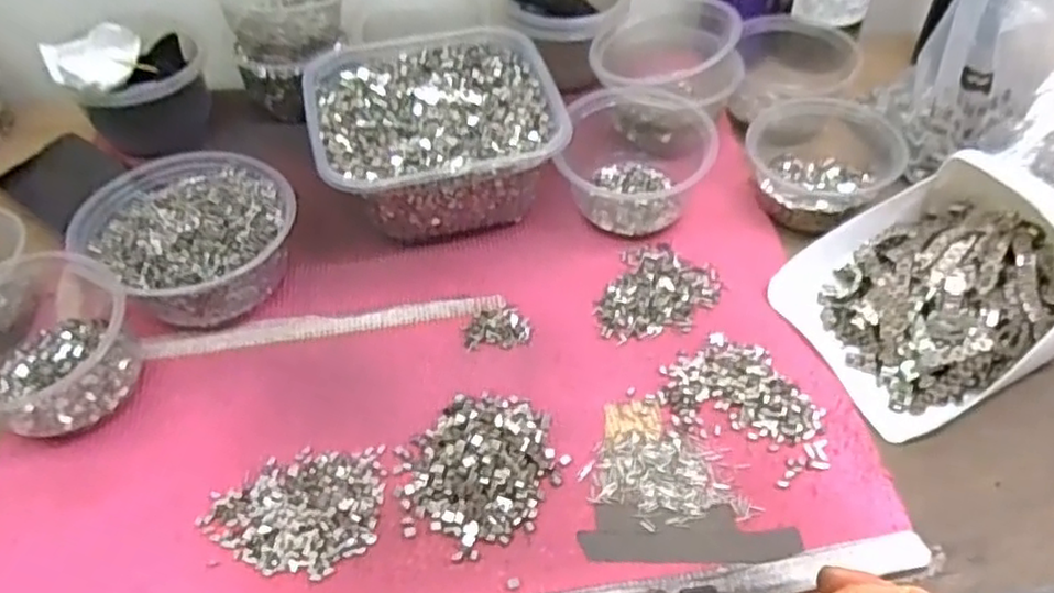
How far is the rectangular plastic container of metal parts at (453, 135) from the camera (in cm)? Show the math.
Opposite edges: (307, 131), (572, 131)
Real size ≈ 20.0 cm
Apparent size = 572 - 307 = 265 px
Focal length ≈ 770 px
Distance from the camera = focal length * real size / apparent size = 770 * 20.0 / 265 = 58.1 cm
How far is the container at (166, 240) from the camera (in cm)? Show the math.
Opposite edges: (64, 237), (290, 237)
Real size ≈ 15.5 cm
Apparent size = 290 - 64 = 226 px
Distance from the camera = focal length * real size / apparent size = 770 * 15.5 / 226 = 52.8 cm
